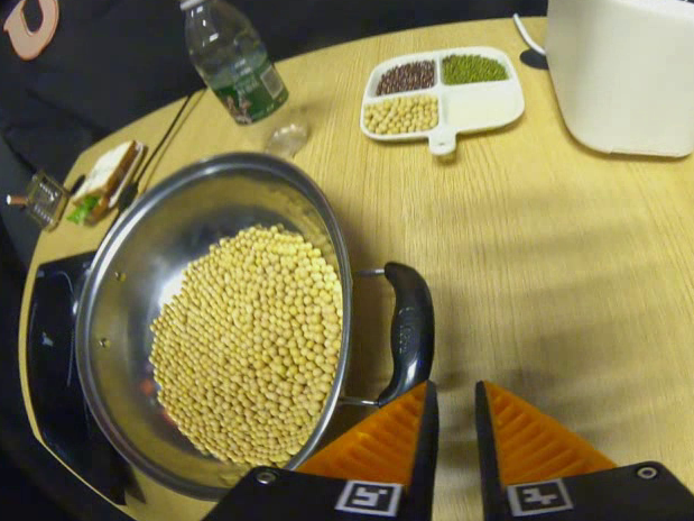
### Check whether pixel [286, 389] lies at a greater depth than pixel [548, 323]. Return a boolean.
True

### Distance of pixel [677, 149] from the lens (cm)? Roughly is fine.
18 cm

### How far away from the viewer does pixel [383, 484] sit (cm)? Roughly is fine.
7 cm

